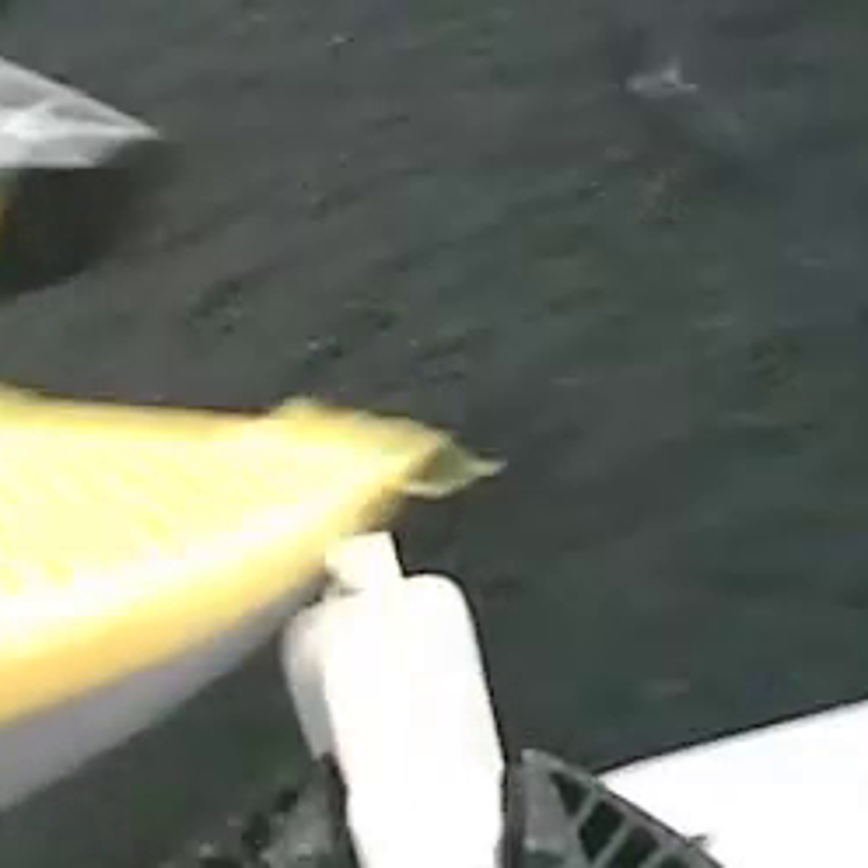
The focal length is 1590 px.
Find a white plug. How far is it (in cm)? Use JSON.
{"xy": [386, 659], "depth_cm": 12.6}
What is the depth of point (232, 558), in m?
0.10
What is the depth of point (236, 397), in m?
0.20
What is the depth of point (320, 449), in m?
0.12
